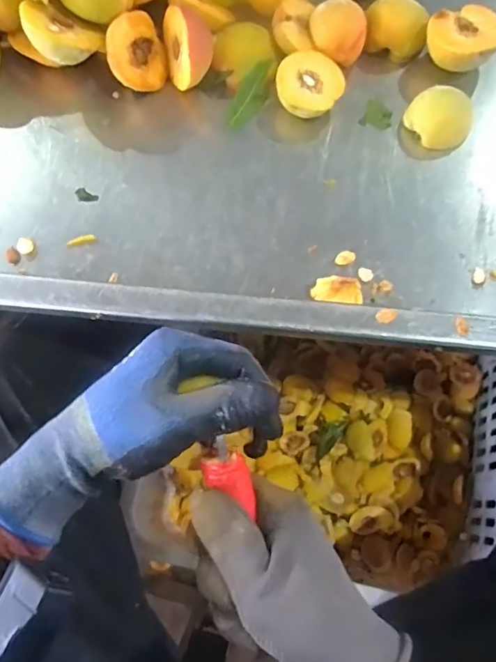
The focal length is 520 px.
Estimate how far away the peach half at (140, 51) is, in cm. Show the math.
Edges: (136, 10), (136, 92)
Actual size: about 7.2 cm
Size in pixels = 92 - 10 = 82 px
Depth = focal length * actual size / size in pixels = 520 * 7.2 / 82 = 45.7 cm
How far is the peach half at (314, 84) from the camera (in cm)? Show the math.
Edges: (275, 84), (345, 84)
Actual size: about 6.1 cm
Size in pixels = 345 - 275 = 70 px
Depth = focal length * actual size / size in pixels = 520 * 6.1 / 70 = 45.3 cm
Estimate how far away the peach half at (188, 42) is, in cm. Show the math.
Edges: (171, 3), (186, 91)
Actual size: about 7.7 cm
Size in pixels = sqrt((186 - 171)^2 + (91 - 3)^2) = 89 px
Depth = focal length * actual size / size in pixels = 520 * 7.7 / 89 = 45.0 cm
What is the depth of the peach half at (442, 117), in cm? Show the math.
Edges: (401, 119), (473, 118)
Actual size: about 5.9 cm
Size in pixels = sqrt((473 - 401)^2 + (119 - 118)^2) = 72 px
Depth = focal length * actual size / size in pixels = 520 * 5.9 / 72 = 42.6 cm
